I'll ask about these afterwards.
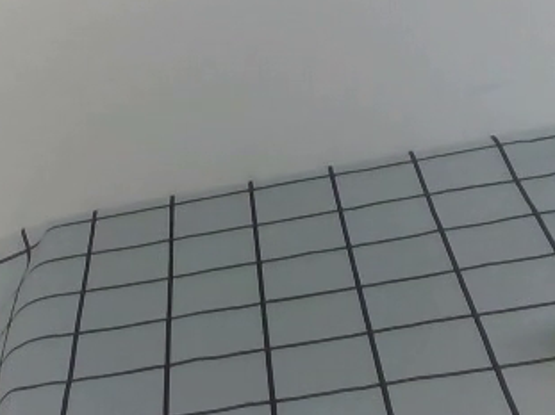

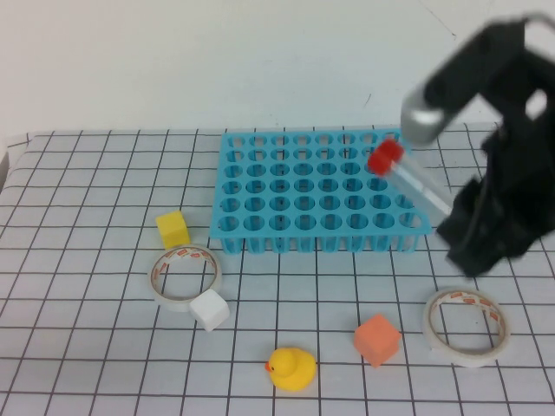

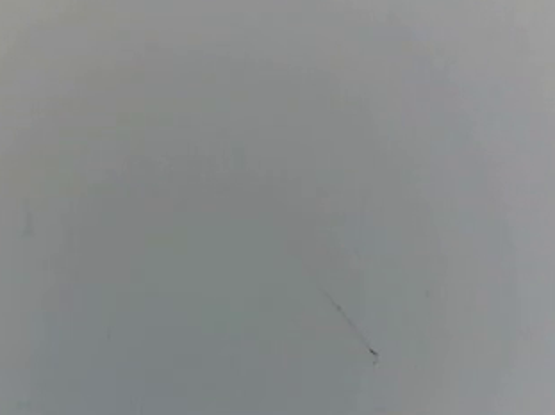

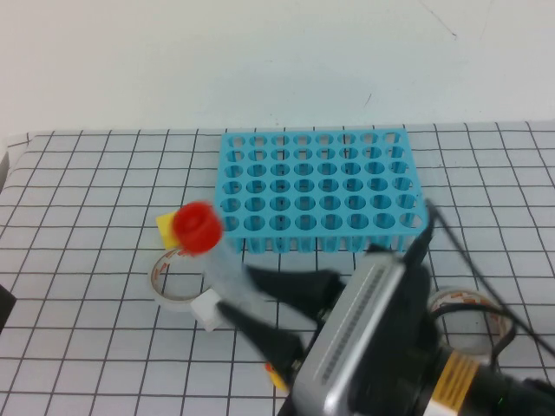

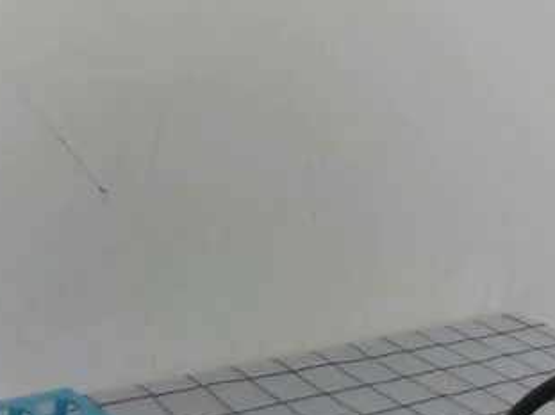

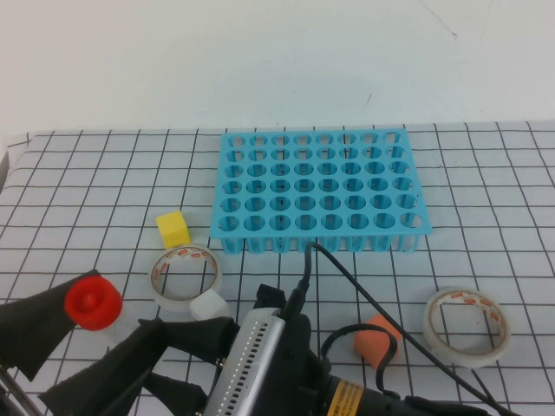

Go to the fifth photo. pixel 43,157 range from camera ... 673 mm.
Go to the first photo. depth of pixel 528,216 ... 594 mm.
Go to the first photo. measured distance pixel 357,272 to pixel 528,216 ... 99 mm.
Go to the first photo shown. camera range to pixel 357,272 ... 571 mm.
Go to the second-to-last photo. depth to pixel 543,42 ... 971 mm.
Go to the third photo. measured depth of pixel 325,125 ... 713 mm.
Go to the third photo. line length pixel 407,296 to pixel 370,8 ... 204 mm.
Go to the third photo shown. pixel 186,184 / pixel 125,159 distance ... 44 mm.
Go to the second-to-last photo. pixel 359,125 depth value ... 852 mm.
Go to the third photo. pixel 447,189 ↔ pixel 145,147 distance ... 228 mm.
